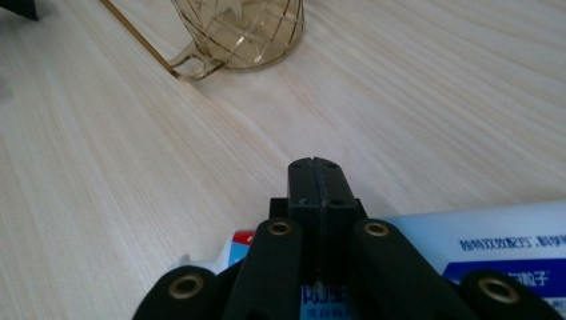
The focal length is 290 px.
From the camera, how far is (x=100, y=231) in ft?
0.487

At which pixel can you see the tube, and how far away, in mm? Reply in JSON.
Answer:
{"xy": [498, 236], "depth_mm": 95}

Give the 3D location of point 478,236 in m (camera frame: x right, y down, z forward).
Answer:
(0.066, 0.026, 0.096)

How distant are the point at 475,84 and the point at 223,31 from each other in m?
0.136

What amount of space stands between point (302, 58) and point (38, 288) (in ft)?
0.610

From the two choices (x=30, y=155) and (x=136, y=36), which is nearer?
(x=30, y=155)

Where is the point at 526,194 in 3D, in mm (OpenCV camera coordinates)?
(106, 15, 125)

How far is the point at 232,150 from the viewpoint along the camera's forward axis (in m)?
0.158

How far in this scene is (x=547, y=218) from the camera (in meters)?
0.099

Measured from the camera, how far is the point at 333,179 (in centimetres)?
9.0

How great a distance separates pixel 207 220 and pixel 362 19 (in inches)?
6.14

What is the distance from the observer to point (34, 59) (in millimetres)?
224

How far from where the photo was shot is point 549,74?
0.487ft

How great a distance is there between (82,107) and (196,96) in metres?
0.081

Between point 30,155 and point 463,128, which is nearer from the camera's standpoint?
point 463,128

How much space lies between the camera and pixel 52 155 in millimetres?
177

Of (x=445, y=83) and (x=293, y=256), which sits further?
(x=445, y=83)

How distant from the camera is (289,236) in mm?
68

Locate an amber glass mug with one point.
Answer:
(242, 30)
